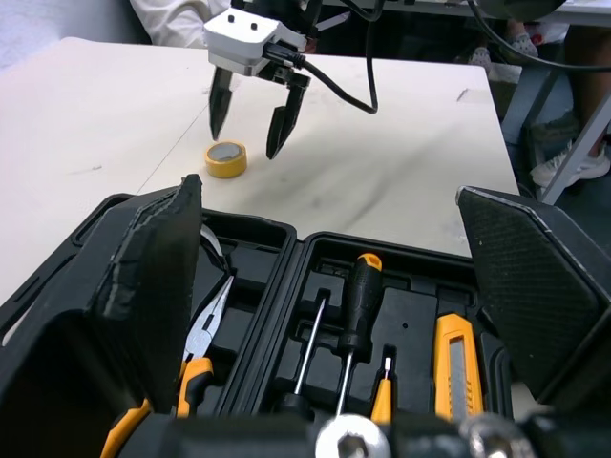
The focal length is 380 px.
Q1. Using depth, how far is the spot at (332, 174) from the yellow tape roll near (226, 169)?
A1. approximately 11.3 centimetres

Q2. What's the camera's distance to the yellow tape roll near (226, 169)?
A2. approximately 39.8 centimetres

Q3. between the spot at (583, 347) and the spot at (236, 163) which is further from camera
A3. the spot at (236, 163)

